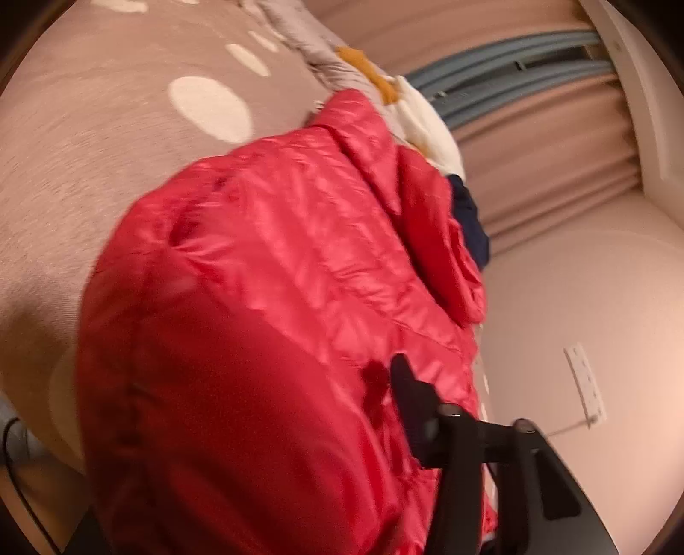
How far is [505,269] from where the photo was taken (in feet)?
4.709

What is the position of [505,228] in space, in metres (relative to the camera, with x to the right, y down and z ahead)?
(1.051, -0.414, 1.417)

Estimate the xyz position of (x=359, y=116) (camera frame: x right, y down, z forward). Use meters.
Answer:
(0.018, -0.167, 0.208)

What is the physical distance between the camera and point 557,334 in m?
0.935

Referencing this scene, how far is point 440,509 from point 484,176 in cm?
161.1

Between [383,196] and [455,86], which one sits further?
[455,86]

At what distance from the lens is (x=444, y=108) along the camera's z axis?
3.449ft

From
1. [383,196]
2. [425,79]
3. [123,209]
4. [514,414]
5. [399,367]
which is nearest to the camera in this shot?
[123,209]

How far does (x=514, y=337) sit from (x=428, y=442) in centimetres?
134.9

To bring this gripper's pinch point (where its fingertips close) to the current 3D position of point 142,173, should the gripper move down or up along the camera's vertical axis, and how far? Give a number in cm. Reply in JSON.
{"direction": "up", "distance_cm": 8.1}

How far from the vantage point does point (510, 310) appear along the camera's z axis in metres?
1.226

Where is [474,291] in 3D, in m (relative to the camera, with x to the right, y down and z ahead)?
(0.142, -0.002, 0.256)

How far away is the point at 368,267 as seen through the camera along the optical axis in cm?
15.5

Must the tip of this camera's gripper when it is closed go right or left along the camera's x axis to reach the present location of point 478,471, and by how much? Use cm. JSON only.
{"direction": "right", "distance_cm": 3.5}

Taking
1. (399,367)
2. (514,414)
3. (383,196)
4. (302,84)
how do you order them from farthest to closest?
(514,414) → (302,84) → (383,196) → (399,367)

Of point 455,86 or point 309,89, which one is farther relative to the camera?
point 455,86

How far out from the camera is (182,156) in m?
0.090

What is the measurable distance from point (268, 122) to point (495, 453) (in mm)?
237

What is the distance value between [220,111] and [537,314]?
146.9 centimetres

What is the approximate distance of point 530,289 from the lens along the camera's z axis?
1.211 metres

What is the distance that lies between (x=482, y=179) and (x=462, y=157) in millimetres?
182

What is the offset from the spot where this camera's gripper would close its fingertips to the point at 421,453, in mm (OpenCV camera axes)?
(24, 13, -65)

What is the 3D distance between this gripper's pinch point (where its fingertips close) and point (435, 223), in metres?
0.148

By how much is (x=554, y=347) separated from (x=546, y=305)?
0.851 feet

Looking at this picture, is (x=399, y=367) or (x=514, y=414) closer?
(x=399, y=367)

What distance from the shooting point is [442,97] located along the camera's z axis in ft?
3.429

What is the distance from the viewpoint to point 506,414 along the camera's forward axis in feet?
2.894
